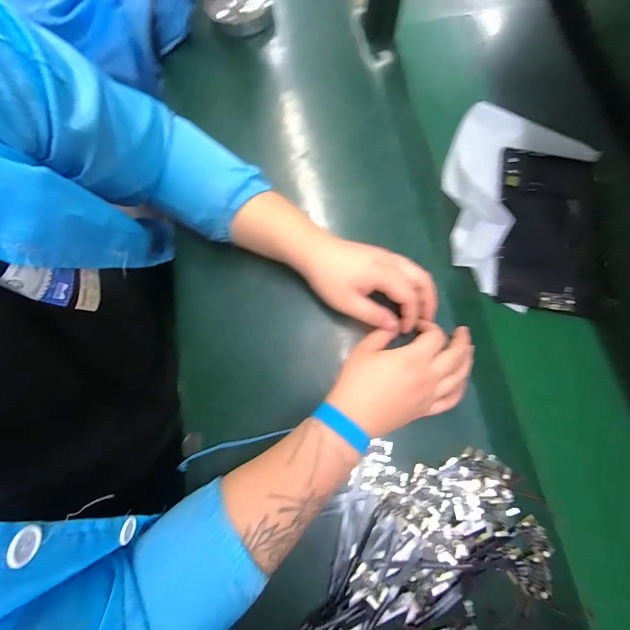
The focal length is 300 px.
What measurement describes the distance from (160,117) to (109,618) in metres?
0.48

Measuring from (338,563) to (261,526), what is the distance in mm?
114

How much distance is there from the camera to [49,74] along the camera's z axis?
21.9 cm

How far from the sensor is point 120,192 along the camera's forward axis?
0.33m

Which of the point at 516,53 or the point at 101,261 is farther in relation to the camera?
the point at 516,53

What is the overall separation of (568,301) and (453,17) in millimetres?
560

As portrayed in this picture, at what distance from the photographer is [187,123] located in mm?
396

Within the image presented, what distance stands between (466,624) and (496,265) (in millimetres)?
397

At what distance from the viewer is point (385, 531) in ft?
1.07

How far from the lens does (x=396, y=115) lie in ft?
1.57

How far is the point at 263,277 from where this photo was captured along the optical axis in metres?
0.41

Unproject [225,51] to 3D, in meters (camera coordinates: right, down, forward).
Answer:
(-0.163, -0.476, 0.546)

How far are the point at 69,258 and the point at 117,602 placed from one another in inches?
10.72

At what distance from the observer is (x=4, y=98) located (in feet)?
0.65

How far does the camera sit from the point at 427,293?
35.4 cm

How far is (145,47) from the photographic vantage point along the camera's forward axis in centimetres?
51.3

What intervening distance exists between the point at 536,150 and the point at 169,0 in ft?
2.04

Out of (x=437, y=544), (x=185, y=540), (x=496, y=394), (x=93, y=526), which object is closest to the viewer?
(x=93, y=526)

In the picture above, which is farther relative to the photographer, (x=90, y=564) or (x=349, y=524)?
(x=349, y=524)

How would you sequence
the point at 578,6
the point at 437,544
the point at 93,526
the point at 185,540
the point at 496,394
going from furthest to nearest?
the point at 578,6, the point at 496,394, the point at 437,544, the point at 185,540, the point at 93,526

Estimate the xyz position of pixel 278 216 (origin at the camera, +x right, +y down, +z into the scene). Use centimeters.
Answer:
(-4.3, -11.8, 36.1)

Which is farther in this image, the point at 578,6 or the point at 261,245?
the point at 578,6

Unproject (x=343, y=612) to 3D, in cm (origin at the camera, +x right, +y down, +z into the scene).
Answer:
(2.9, 30.4, 30.8)
